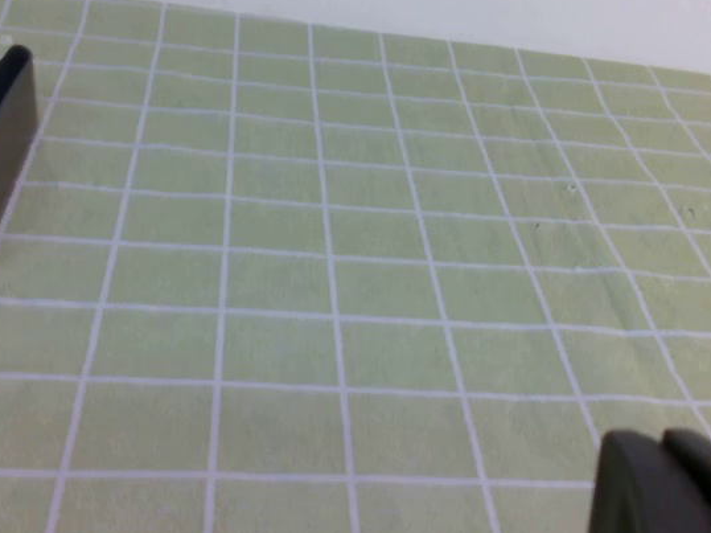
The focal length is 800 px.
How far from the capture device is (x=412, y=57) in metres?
0.524

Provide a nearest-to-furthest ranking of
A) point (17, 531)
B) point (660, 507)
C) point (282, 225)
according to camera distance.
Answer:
point (660, 507), point (17, 531), point (282, 225)

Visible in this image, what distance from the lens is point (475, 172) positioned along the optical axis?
439 mm

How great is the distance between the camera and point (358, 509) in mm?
275

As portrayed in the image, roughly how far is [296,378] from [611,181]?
0.237 m

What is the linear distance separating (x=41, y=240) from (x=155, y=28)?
205 mm

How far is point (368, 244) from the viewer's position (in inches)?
14.90

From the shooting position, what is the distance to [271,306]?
33.8 cm

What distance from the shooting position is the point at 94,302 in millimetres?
322

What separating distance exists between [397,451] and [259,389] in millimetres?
57

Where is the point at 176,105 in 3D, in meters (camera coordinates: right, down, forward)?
(-0.098, -0.088, 0.439)

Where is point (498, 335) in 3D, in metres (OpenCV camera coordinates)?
(0.062, 0.030, 0.350)

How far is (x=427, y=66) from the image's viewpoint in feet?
1.701

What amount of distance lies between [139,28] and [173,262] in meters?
0.212

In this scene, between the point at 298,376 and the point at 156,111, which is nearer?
the point at 298,376

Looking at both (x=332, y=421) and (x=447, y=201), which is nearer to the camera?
(x=332, y=421)

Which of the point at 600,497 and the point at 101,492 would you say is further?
the point at 101,492

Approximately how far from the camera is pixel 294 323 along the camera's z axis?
1.091 feet

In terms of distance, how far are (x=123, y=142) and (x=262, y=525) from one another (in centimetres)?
22.3

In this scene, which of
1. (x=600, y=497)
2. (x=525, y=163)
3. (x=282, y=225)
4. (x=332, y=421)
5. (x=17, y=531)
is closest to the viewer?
(x=600, y=497)

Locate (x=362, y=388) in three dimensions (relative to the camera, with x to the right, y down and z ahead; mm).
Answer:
(3, 48, 314)

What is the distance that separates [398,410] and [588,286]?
12.9 cm

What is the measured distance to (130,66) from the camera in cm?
46.0
